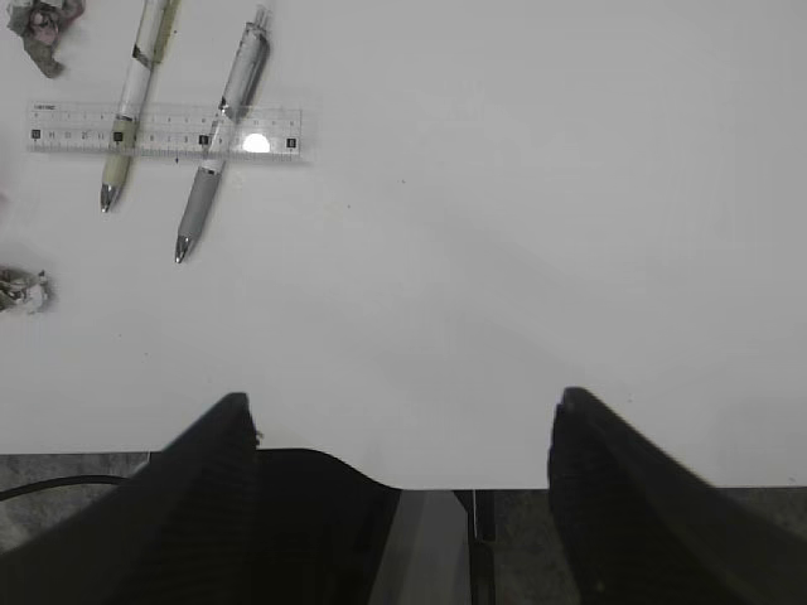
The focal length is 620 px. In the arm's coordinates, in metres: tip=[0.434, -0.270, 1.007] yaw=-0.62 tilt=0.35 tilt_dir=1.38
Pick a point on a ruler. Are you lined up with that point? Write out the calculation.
Ruler: at (174, 131)
Where the gripper would land: (453, 281)
Error right in the picture ≈ -0.157 m
Error up in the picture ≈ 0.082 m
Picture right, in the arm's axes = (cos(yaw), sin(yaw)) = (cos(-0.62), sin(-0.62)) = (0.814, -0.581)
Picture up, in the arm's axes = (-sin(yaw), cos(yaw)) = (0.581, 0.814)
Move = error right · picture right + error up · picture up = -0.157 · (0.814, -0.581) + 0.082 · (0.581, 0.814) = (-0.080, 0.158) m
Target = tip + move = (0.434, -0.270) + (-0.080, 0.158) = (0.354, -0.112) m
Length of the move = √((-0.080)² + 0.158²) = 0.177 m
Lined up (within 0.02 m)? 0.177 ≥ 0.02, so no
